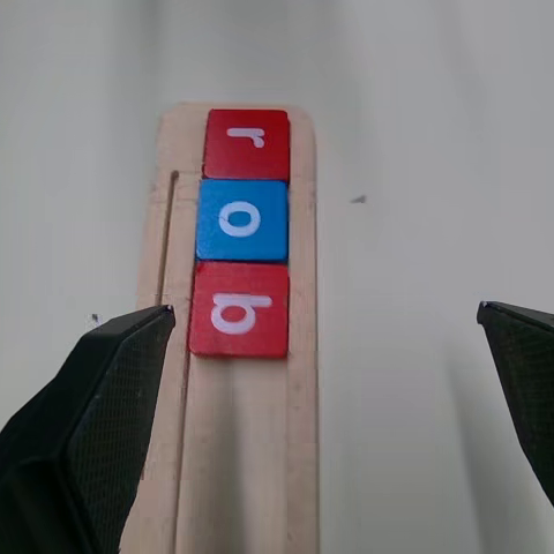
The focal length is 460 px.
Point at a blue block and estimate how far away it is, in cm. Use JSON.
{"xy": [242, 214], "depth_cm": 14.8}
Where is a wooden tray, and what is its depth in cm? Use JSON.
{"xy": [230, 484], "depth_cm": 12.8}
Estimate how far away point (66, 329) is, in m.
0.15
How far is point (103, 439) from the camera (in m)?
0.07
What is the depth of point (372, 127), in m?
0.18
